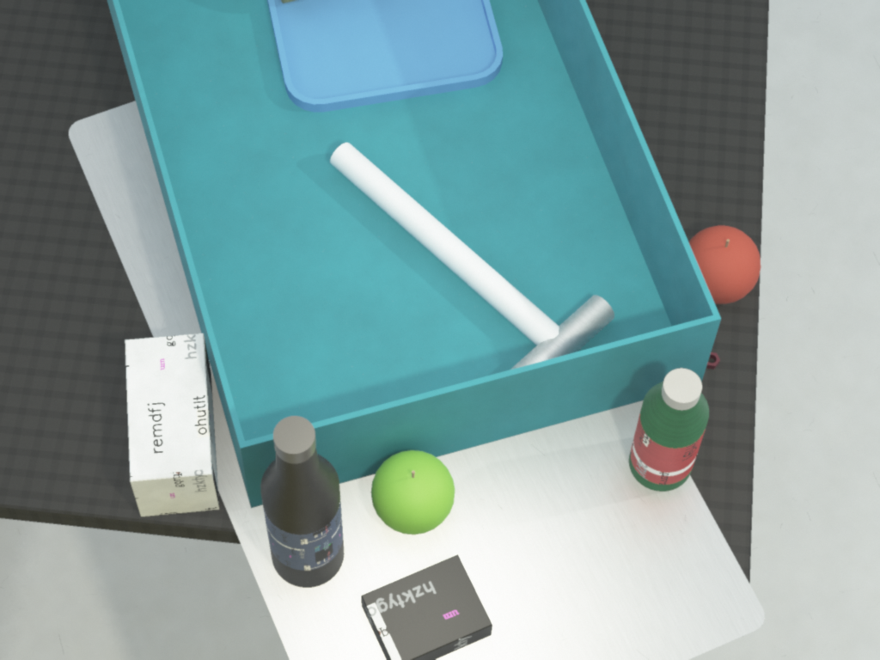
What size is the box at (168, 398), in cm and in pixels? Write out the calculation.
True span ≈ 14.4 cm
Edges: (165, 337), (175, 512)
Span in pixels = √((175 − 165)² + (512 − 337)²) = 175 px
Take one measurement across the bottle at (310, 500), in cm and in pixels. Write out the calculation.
True span ≈ 5.8 cm
Edges: (263, 505), (340, 498)
Span in pixels = √((340 − 263)² + (505 − 498)²) = 77 px
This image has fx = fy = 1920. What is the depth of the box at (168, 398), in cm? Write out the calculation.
Depth = focal length × true span ÷ span in pixels = 1920 × 14.4 ÷ 175 = 158.0 cm
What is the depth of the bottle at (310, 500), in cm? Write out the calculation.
Depth = focal length × true span ÷ span in pixels = 1920 × 5.8 ÷ 77 = 144.6 cm
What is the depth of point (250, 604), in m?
2.354
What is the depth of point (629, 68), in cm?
181.7
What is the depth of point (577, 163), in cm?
176.2
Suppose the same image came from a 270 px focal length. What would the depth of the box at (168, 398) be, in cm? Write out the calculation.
Depth = focal length × true span ÷ span in pixels = 270 × 14.4 ÷ 175 = 22.2 cm
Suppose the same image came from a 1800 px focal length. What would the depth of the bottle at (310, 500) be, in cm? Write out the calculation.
Depth = focal length × true span ÷ span in pixels = 1800 × 5.8 ÷ 77 = 135.6 cm
